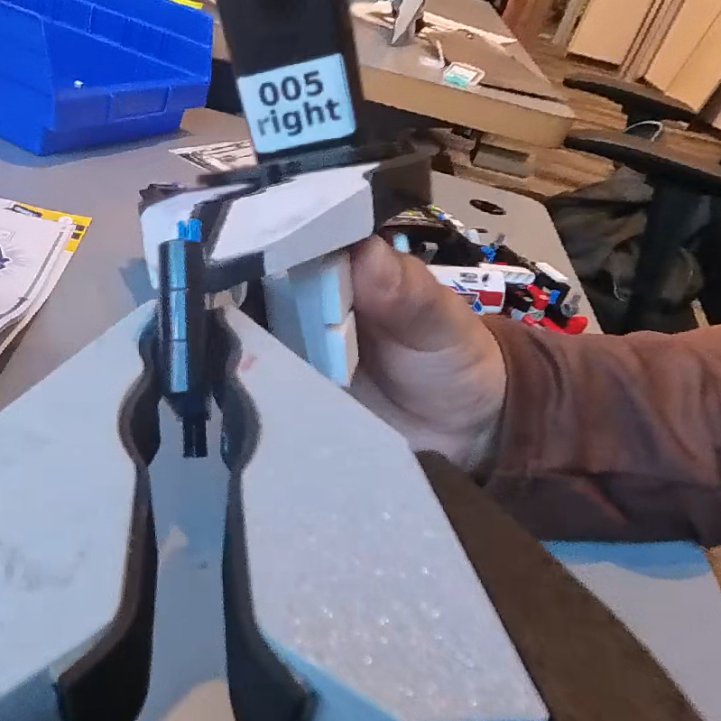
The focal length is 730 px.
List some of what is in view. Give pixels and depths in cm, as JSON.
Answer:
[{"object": "short black pin", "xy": [191, 431], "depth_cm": 12.6}, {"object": "grey table", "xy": [97, 189], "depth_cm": 50.5}, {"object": "blue bin", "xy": [3, 40], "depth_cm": 48.6}, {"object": "black lego beam", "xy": [177, 311], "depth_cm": 11.8}, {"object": "blue pin", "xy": [186, 232], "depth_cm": 12.9}]

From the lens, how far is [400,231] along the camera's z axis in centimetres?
46.2

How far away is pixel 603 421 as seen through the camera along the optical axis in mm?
337

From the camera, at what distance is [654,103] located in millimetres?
1523

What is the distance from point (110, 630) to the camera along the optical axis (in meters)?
0.067

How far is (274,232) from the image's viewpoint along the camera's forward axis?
15.7 centimetres

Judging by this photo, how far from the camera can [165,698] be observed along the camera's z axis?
207 millimetres
